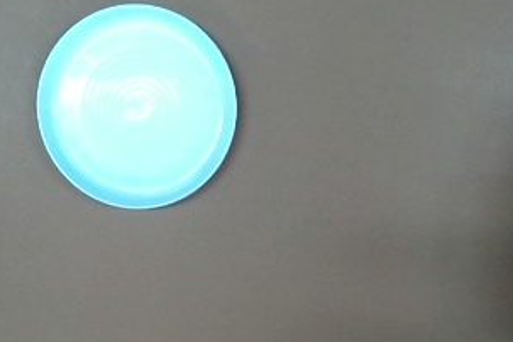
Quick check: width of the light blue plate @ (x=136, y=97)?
Roughly 18.4 centimeters
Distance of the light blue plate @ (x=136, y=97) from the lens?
Roughly 61.0 centimeters
